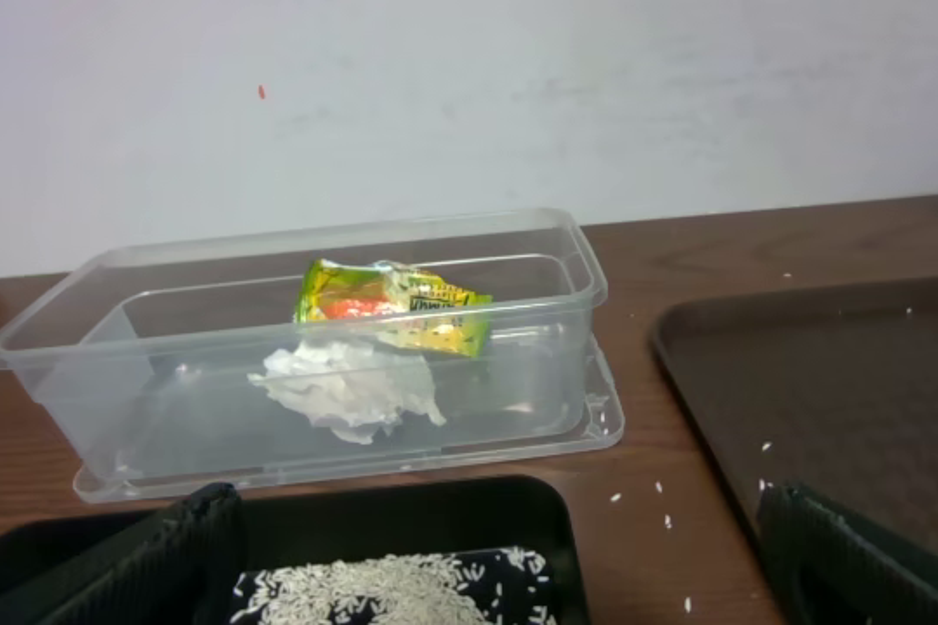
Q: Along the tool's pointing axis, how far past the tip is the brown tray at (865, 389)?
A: 23 cm
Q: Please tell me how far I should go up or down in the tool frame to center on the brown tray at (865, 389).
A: 13 cm down
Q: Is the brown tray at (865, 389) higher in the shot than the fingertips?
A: yes
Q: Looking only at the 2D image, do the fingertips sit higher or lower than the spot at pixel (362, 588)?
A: higher
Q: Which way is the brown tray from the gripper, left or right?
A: right
